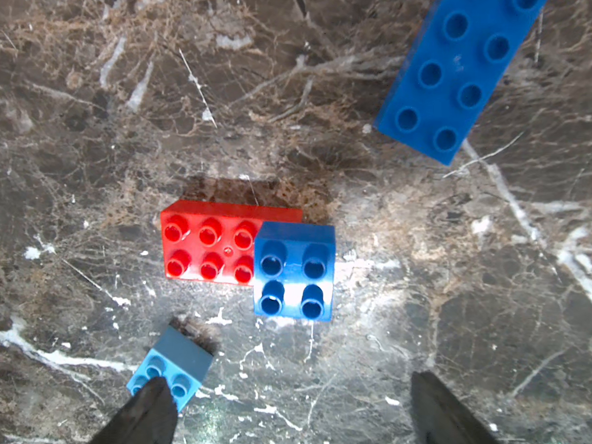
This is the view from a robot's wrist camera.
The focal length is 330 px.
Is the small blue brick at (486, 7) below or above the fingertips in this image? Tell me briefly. The small blue brick at (486, 7) appears above the fingertips in the image.
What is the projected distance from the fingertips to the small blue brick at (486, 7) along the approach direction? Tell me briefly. Looks like 6.9 cm.
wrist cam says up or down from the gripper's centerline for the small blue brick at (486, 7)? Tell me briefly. Direction: up.
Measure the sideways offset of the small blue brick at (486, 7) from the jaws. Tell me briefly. Estimate: 6.7 cm right.
